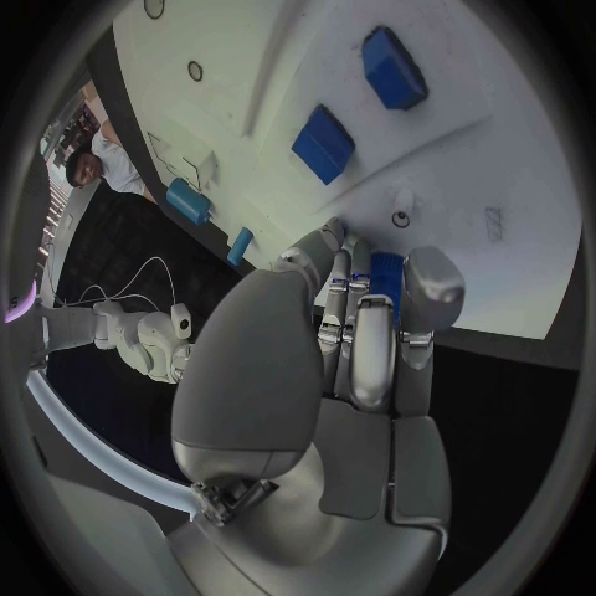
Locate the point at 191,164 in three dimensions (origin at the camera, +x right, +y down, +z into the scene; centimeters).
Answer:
(-9.5, -9.4, 11.1)

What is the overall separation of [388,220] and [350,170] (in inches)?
1.55

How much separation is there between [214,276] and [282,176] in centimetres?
120.5

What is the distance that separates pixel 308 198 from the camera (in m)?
0.112

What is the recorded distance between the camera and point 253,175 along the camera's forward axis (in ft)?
0.408

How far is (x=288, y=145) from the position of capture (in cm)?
8.1

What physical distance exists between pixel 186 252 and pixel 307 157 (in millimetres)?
1261

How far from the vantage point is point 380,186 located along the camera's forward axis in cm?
8.1

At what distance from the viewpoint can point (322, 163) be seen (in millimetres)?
62

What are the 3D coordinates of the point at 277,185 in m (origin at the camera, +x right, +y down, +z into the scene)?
(-0.018, -0.071, 0.121)

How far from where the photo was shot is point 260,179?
12.5cm

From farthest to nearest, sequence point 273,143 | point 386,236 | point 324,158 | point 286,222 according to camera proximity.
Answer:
point 286,222
point 386,236
point 273,143
point 324,158

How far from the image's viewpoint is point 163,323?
26.5 cm

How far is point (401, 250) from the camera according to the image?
0.112 m

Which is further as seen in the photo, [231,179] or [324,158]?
[231,179]

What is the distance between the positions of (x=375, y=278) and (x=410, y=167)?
0.077m

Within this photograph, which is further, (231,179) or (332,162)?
(231,179)

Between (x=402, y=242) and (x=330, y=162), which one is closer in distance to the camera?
(x=330, y=162)

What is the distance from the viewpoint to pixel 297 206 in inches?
5.18

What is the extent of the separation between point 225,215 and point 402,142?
0.234m

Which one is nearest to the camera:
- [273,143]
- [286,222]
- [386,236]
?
[273,143]

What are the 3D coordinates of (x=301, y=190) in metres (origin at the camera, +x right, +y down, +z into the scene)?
(0.000, -0.062, 0.111)

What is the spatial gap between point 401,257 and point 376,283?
0.026 metres
